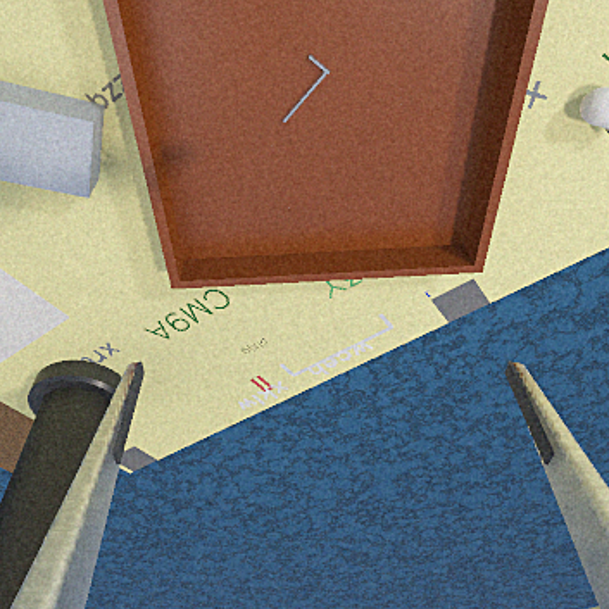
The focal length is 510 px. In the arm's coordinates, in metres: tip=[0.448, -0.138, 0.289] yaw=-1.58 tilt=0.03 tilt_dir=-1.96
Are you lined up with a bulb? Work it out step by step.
Bulb: at (606, 111)
Where the gripper would land: (292, 96)
Offset right in the picture ~ 0.187 m
Offset up in the picture ~ -0.003 m
Picture right, in the arm's axes = (cos(yaw), sin(yaw)) = (cos(-1.58), sin(-1.58)) = (-0.009, -1.000)
Picture up, in the arm's axes = (-sin(yaw), cos(yaw)) = (1.000, -0.009)
Move = offset right * picture right + offset up * picture up = 0.187 * (-0.009, -1.000) + (-0.003) * (1.000, -0.009) = (-0.005, -0.187) m
Goal = tip + move = (0.448, -0.138) + (-0.005, -0.187) = (0.443, -0.325) m
Distance to move = sqrt((-0.005)**2 + (-0.187)**2) = 0.187 m
Lined up (within 0.02 m)? 0.187 >= 0.02, so no
